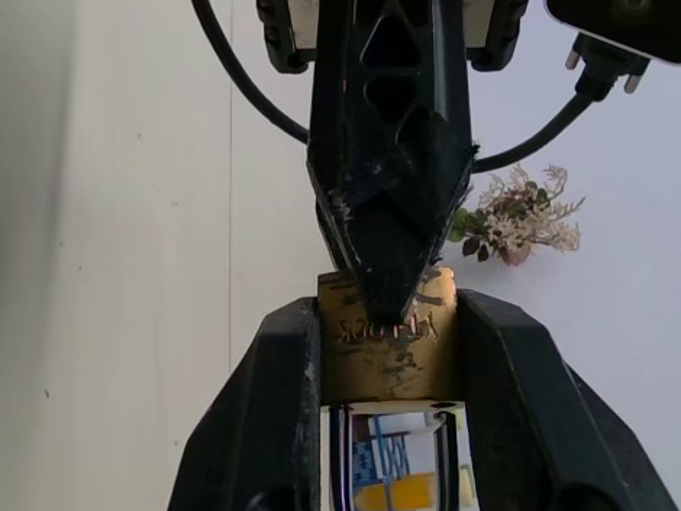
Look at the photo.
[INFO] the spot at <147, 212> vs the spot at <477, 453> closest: The spot at <477, 453>.
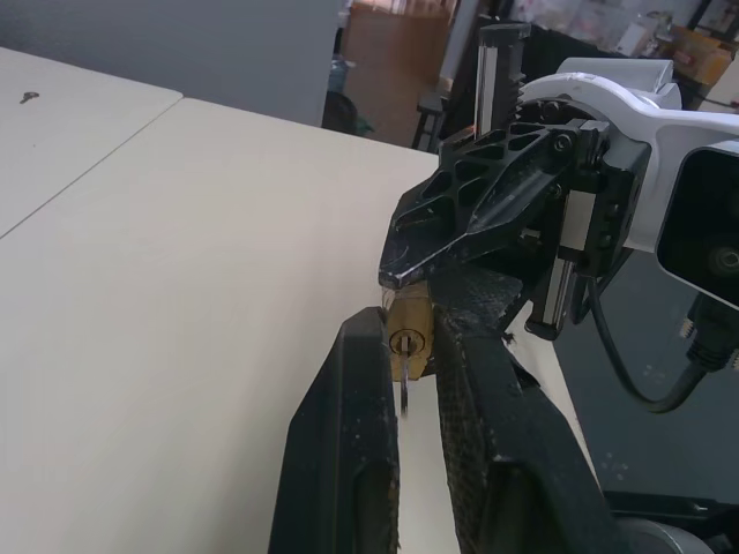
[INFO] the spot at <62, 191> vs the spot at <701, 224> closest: The spot at <701, 224>.
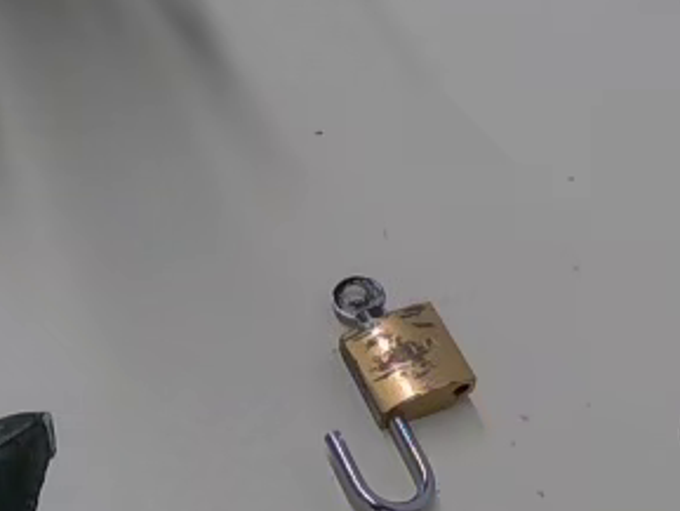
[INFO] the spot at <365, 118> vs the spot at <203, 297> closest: The spot at <203, 297>.
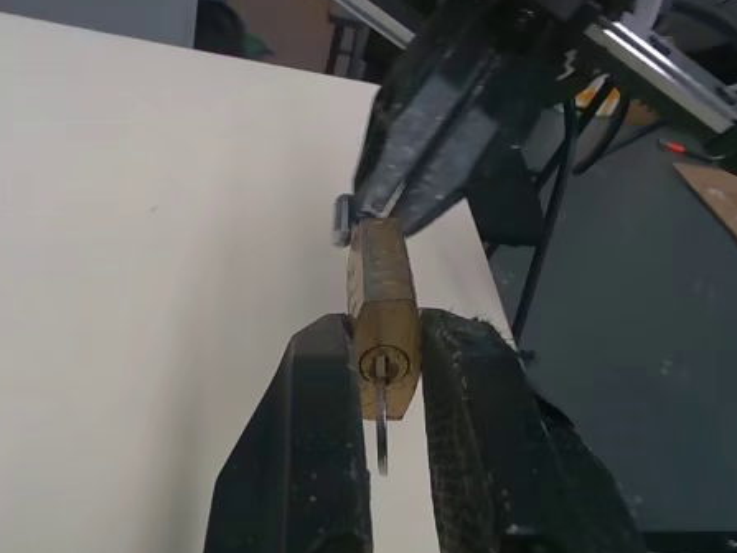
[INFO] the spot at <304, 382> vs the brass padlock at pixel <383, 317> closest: The spot at <304, 382>.
